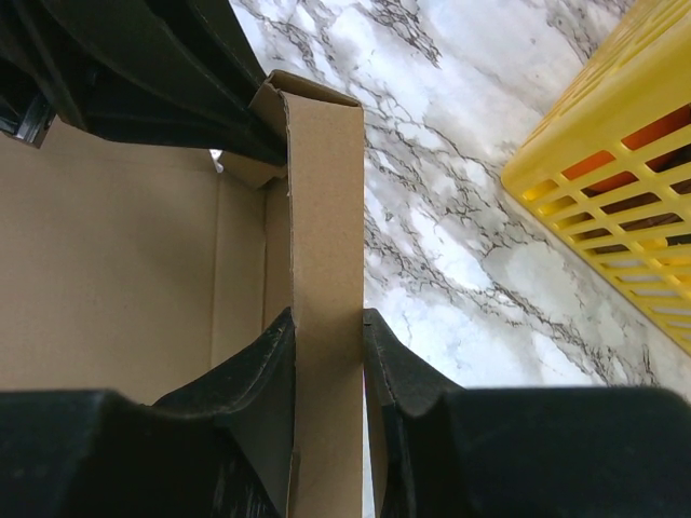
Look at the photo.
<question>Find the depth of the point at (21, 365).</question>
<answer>approximately 21.7 cm</answer>
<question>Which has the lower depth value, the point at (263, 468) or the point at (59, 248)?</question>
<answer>the point at (263, 468)</answer>
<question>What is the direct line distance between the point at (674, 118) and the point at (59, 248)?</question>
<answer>approximately 29.6 cm</answer>
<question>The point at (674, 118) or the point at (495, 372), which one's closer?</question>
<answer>the point at (674, 118)</answer>
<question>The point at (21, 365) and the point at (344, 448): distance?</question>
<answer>approximately 18.6 cm</answer>
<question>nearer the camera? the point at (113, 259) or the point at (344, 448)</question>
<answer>the point at (344, 448)</answer>
